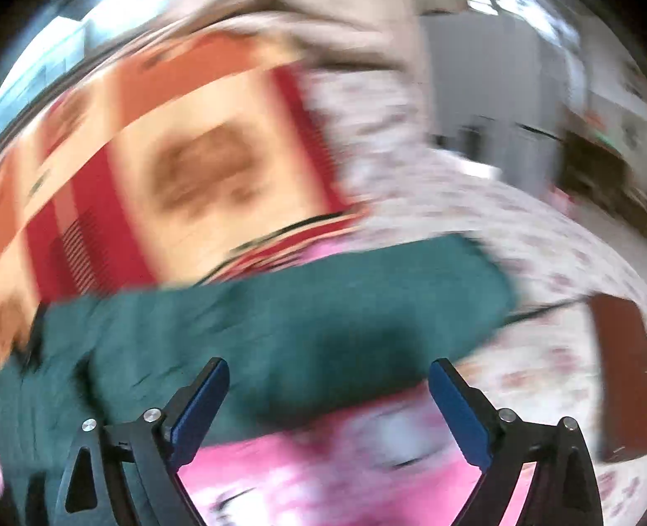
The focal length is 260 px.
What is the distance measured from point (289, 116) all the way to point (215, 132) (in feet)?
0.339

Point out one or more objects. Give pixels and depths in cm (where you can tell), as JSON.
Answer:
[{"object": "pink blanket", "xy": [323, 465]}, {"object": "white flowered sheet", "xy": [530, 253], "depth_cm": 23.1}]

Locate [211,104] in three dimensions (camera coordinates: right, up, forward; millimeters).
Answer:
(-157, 229, 290)

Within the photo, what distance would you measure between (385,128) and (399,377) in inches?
16.80

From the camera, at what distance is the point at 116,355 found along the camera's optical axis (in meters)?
0.171

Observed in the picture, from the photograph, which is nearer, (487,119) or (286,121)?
(286,121)

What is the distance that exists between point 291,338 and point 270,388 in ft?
0.148

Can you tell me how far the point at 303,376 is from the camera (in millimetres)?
178

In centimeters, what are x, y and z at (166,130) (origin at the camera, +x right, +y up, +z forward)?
(-21.5, 19.1, 27.5)

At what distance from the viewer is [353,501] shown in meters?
0.124

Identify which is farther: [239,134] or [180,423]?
[239,134]

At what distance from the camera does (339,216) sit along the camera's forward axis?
0.314m

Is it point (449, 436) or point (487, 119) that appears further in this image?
point (487, 119)

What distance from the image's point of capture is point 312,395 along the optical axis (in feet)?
0.553

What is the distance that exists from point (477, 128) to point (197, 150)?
1.845 feet

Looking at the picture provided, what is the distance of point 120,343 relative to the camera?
0.176 meters

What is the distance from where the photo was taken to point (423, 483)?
0.370 ft

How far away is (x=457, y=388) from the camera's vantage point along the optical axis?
0.081 metres
